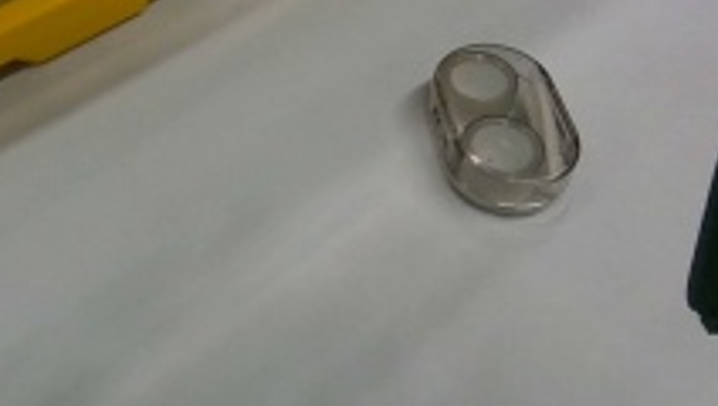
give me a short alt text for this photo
a small see-through oval case with two round wells sits on a pale surface.
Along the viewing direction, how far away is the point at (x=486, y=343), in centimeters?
Its depth is about 22.0 centimetres.
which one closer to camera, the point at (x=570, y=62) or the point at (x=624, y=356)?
The point at (x=624, y=356) is nearer the lens.
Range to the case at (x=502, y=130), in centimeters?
The depth is 24.6 centimetres.
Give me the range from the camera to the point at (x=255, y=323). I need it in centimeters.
Approximately 21.7 centimetres.
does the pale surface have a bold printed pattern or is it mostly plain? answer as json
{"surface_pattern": "mostly plain"}
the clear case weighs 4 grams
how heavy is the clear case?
the clear case weighs 4 grams.
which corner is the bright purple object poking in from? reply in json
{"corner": "top left", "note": "the object there is yellow, not purple"}
